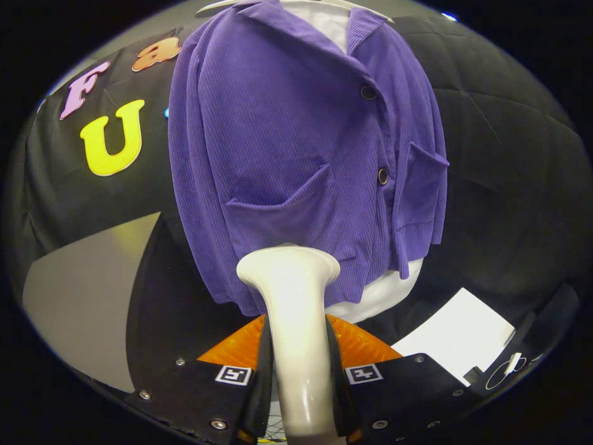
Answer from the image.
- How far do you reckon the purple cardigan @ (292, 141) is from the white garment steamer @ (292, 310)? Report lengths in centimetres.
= 18.2
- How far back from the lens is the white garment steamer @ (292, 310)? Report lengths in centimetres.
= 11.8
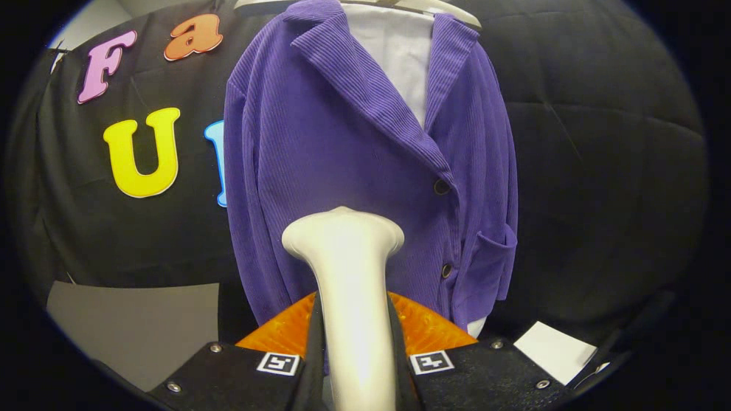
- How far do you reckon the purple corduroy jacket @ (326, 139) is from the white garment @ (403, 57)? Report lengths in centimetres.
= 14.4
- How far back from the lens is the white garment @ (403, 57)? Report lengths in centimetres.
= 21.9
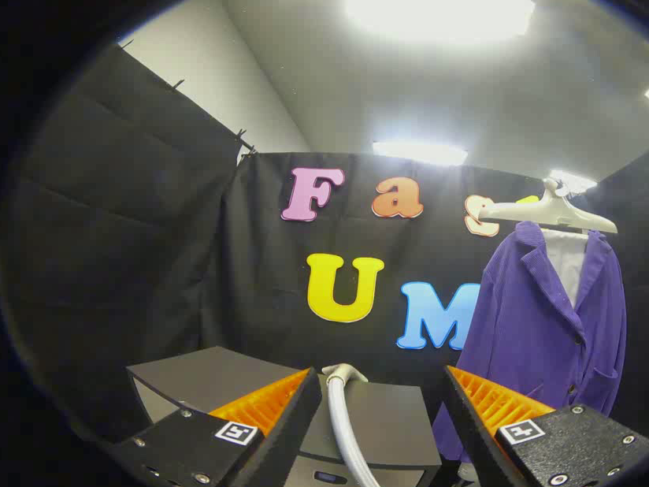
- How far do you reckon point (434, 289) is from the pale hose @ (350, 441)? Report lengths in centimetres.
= 81.2
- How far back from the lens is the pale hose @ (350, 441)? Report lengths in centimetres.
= 20.9
